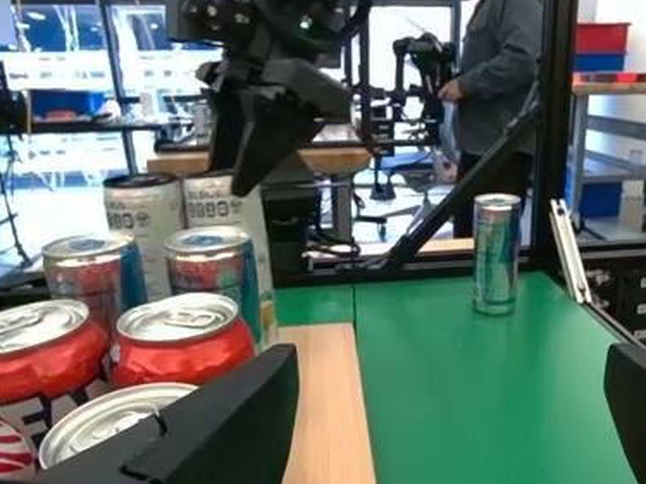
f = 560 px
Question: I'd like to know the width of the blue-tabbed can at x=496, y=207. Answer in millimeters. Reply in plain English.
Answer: To grasp the blue-tabbed can at x=496, y=207, the gripper must open about 52 millimeters.

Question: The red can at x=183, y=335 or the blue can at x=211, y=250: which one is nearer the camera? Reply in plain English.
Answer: Of the two, the red can at x=183, y=335 and the blue can at x=211, y=250, the one nearest the camera is the red can.

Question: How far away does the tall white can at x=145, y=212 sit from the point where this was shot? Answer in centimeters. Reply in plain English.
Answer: In camera coordinates, the tall white can at x=145, y=212 has a depth of 40.7 centimeters.

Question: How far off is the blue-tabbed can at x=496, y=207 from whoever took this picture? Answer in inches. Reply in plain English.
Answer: The blue-tabbed can at x=496, y=207 appears at a camera distance of 25.7 inches.

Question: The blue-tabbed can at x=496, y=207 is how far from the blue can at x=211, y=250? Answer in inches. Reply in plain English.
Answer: The vector from the blue can at x=211, y=250 to the blue-tabbed can at x=496, y=207 has a length of 15.5 inches.

